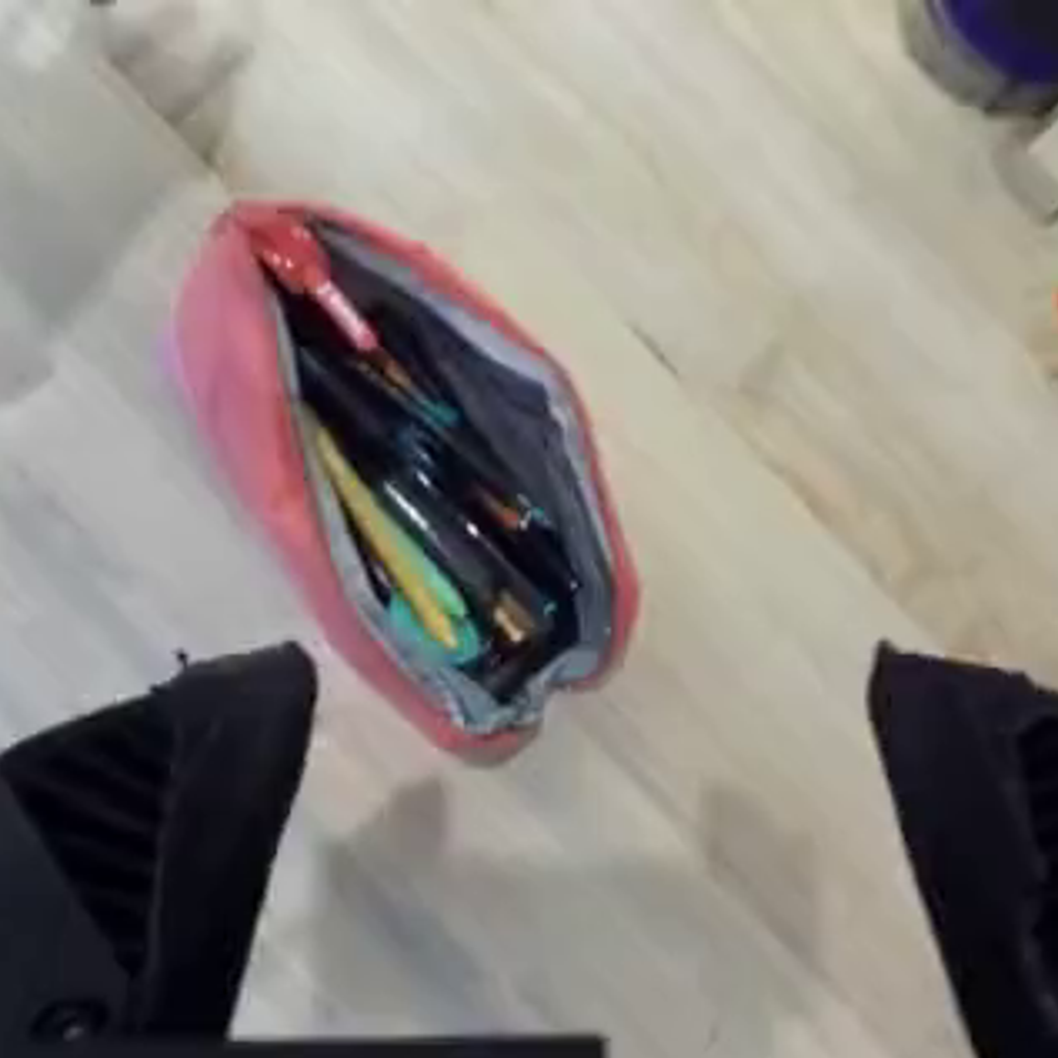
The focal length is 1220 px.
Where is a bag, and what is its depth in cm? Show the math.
Position in the image: (395, 428)
Endpoints: (256, 205), (562, 687)
Apparent span = sqrt((562 - 256)^2 + (687 - 205)^2) = 571 px
Real span: about 20.3 cm
Distance = focal length * real span / apparent span = 1220 * 20.3 / 571 = 43.4 cm
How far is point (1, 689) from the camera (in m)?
0.472
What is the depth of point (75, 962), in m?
0.115
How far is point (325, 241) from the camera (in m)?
0.425
